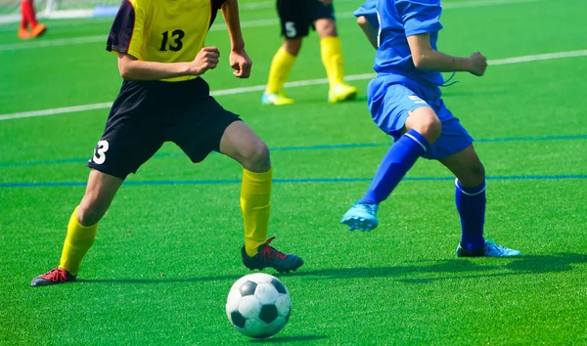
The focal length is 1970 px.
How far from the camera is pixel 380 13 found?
34.3ft

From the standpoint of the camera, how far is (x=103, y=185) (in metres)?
10.6

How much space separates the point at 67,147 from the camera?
19.4 meters

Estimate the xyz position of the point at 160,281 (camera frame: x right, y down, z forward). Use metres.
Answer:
(-0.74, 0.60, 10.92)

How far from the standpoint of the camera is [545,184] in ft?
46.4

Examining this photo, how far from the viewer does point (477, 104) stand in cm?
2105

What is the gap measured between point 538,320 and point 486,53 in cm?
1891

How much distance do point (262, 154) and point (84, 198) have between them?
3.44ft

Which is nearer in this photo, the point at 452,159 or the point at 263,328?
the point at 263,328

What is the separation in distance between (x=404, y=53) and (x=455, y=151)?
1.92ft

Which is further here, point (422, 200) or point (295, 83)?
point (295, 83)

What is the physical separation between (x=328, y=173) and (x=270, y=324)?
7.38 m

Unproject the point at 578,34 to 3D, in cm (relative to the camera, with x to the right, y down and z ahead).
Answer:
(424, -206, 2925)

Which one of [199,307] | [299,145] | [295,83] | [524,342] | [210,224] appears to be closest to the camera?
[524,342]

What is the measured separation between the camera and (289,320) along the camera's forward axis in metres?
9.27

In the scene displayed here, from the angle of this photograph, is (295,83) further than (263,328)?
Yes

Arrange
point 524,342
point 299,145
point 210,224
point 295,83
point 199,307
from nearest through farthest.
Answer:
point 524,342 < point 199,307 < point 210,224 < point 299,145 < point 295,83

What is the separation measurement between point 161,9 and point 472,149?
71.4 inches

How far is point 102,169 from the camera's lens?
1057 cm

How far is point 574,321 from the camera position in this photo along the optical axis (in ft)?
28.8

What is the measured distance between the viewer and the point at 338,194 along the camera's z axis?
14.7 m

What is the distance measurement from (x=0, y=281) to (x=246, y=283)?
2628 mm

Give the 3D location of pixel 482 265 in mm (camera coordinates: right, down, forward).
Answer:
(1039, 507, 10805)
